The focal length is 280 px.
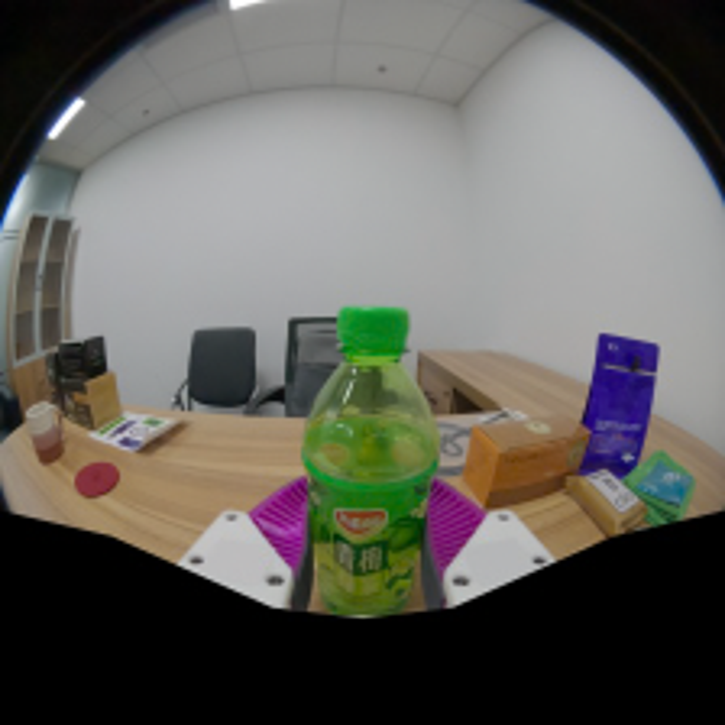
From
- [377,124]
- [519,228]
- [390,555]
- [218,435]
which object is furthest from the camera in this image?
[377,124]

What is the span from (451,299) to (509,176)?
2.601 ft

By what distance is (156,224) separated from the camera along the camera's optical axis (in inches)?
51.51

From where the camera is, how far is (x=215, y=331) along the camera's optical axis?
1267 millimetres

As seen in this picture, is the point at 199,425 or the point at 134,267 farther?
the point at 134,267

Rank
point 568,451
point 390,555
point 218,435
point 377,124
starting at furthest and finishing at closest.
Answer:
point 377,124 → point 218,435 → point 568,451 → point 390,555

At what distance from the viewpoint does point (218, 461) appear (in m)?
0.33

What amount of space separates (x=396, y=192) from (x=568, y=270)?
104.7 centimetres

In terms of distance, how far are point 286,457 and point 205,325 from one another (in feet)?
4.70

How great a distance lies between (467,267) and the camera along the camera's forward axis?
1513 millimetres

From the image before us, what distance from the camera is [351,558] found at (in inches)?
3.78

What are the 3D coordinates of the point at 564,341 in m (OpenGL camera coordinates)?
(0.744, 0.072, -0.853)

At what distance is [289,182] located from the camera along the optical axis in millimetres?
1353

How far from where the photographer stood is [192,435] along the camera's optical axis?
0.39 m

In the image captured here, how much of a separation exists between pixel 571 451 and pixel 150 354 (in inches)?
80.95

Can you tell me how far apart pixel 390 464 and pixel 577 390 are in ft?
2.79

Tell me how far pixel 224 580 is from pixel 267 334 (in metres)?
1.56

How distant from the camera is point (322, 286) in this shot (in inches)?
58.54

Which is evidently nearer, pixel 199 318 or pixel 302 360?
pixel 302 360

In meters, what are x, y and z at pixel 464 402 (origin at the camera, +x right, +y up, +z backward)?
(0.318, -0.134, -0.855)

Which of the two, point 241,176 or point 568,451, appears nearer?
point 568,451

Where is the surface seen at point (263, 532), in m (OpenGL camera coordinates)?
(-0.036, -0.061, -0.082)

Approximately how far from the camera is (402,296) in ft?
5.00
